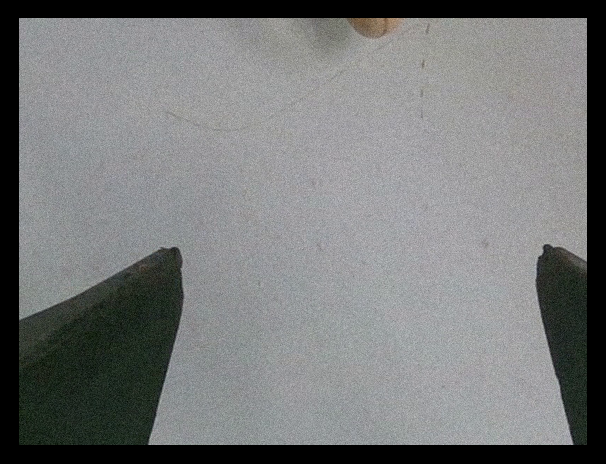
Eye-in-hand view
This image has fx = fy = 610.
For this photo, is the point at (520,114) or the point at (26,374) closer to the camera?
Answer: From the camera's viewpoint, the closer of the point at (520,114) and the point at (26,374) is the point at (26,374).
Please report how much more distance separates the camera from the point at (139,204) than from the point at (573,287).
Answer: The range offset of the point at (139,204) beyond the point at (573,287) is 17.8 centimetres.
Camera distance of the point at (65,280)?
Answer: From the lens, the point at (65,280) is about 29.9 centimetres away.
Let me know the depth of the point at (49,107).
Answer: As far as I can tell, the point at (49,107) is 30.1 centimetres from the camera.
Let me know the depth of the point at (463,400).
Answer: From the lens, the point at (463,400) is about 29.6 centimetres away.
